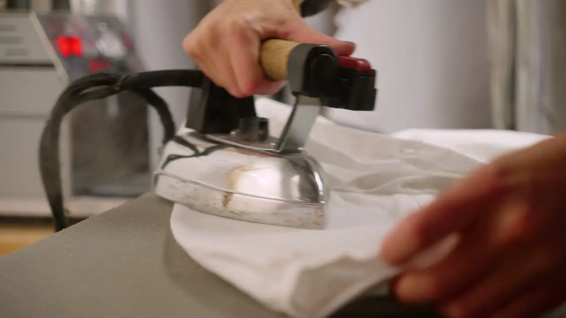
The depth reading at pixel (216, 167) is 768 millimetres.
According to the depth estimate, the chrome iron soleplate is 735 millimetres from the camera.
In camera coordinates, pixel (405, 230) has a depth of 476 millimetres.
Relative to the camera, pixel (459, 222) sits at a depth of 477 millimetres.
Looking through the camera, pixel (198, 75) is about 898 millimetres away.
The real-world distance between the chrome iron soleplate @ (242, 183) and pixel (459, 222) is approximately 310 millimetres.
